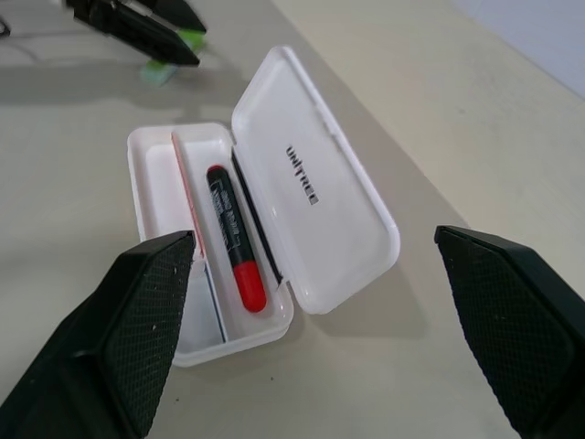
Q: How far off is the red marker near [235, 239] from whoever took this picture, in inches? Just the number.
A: 9.9
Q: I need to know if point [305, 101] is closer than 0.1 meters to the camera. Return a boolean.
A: false
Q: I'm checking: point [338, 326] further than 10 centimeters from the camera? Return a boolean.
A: true
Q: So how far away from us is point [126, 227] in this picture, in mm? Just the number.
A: 264
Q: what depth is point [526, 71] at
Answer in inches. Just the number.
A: 21.4
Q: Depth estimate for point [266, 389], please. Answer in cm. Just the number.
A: 21.4
